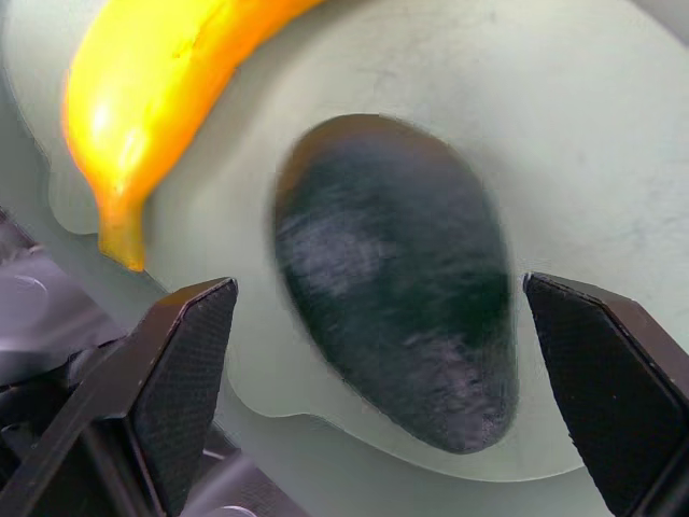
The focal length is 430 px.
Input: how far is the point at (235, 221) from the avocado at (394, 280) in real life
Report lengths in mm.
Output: Roughly 76 millimeters in a straight line.
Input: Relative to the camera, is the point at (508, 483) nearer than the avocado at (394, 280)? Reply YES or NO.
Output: NO
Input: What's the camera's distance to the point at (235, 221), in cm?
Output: Depth: 14.5 centimeters.
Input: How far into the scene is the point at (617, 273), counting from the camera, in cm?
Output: Approximately 12.9 centimeters.
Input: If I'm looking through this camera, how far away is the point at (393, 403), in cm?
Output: Approximately 9.4 centimeters.
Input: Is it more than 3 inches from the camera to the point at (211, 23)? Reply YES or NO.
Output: YES
